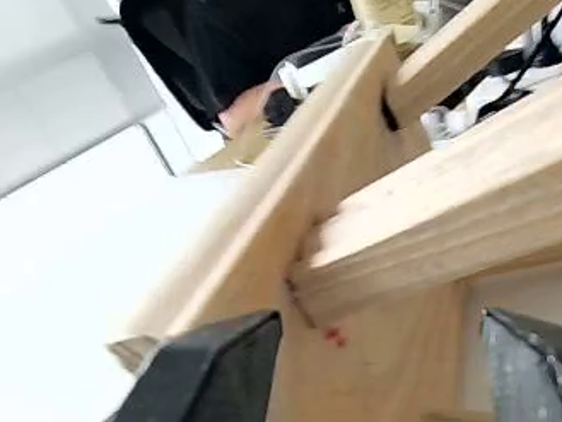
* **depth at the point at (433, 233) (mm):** 104
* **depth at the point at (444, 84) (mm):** 257
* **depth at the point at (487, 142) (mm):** 112
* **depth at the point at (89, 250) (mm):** 640
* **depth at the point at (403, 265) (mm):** 113
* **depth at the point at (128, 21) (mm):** 1298
